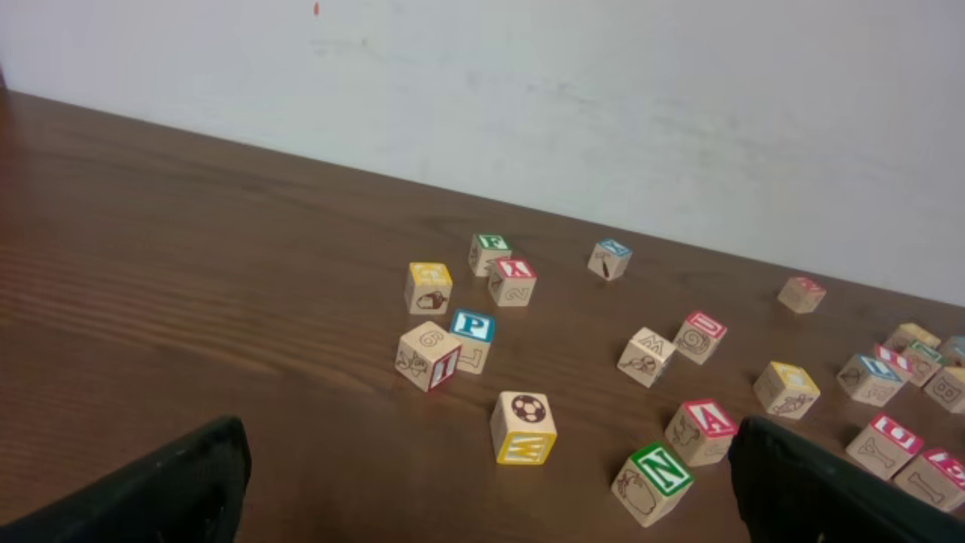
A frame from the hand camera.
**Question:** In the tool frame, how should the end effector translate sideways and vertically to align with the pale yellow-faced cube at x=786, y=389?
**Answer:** 9.1 inches right, then 6.8 inches down.

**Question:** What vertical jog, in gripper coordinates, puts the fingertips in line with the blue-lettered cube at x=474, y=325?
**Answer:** 4.4 inches down.

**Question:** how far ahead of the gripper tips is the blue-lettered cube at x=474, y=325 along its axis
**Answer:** Approx. 8.7 inches.

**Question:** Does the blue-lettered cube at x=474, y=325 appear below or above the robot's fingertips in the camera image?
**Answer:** Above.

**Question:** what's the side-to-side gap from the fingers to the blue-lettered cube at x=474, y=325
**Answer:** 0.3 inches left.

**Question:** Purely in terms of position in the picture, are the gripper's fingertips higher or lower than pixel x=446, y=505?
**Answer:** Higher.

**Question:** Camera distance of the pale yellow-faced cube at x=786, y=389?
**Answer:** Approx. 14.7 inches.

